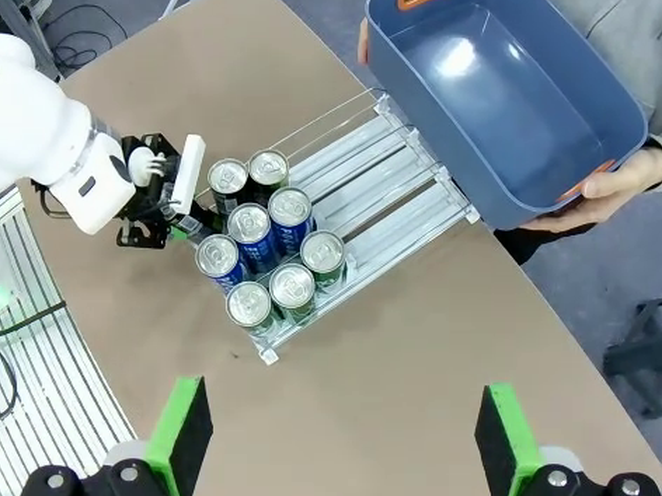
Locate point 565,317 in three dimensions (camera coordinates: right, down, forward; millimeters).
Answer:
(811, 239, 1601)

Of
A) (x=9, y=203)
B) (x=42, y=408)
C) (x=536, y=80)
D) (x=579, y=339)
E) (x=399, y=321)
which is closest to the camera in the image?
(x=536, y=80)

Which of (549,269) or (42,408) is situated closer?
(42,408)

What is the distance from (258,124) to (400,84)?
329 mm

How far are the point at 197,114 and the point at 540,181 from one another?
1.826 feet

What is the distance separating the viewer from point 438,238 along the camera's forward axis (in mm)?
729

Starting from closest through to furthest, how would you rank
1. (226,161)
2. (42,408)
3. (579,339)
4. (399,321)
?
1. (226,161)
2. (399,321)
3. (42,408)
4. (579,339)

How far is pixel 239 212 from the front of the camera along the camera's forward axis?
596mm

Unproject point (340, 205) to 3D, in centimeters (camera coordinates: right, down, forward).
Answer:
(1.3, -6.3, 74.2)

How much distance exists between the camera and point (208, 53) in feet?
2.769

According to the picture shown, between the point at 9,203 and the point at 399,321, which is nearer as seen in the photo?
the point at 399,321

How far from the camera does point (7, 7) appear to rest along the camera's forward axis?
1353 millimetres

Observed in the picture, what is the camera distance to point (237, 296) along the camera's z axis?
56.2cm

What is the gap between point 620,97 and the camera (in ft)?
1.564

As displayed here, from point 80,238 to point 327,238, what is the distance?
1.403 ft

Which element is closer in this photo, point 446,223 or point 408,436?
point 408,436

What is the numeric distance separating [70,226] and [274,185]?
372mm

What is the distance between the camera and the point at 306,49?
84.2 centimetres

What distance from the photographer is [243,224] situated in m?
0.589

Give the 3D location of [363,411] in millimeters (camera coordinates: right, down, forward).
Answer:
(44, 221, 657)

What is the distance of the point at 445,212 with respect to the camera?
73.5cm

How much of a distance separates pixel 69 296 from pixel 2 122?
428mm

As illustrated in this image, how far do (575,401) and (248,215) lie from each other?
0.527 m
